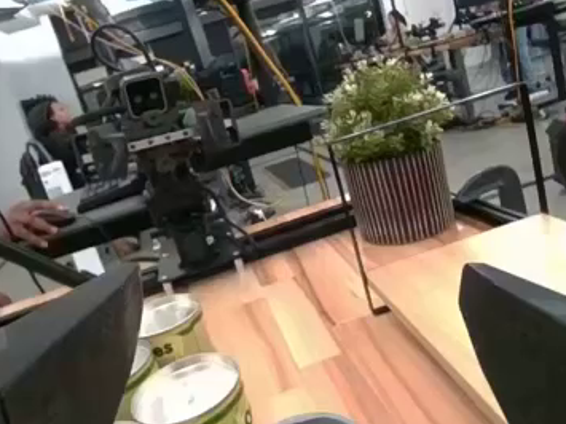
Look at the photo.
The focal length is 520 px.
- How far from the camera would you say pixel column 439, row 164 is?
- 67.2 cm
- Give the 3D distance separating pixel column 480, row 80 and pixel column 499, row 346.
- 441.0 cm
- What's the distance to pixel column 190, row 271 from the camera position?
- 74.9 cm
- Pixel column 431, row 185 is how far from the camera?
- 66.6 cm
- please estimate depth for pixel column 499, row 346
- 9.5 cm
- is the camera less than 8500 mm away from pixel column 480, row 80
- yes
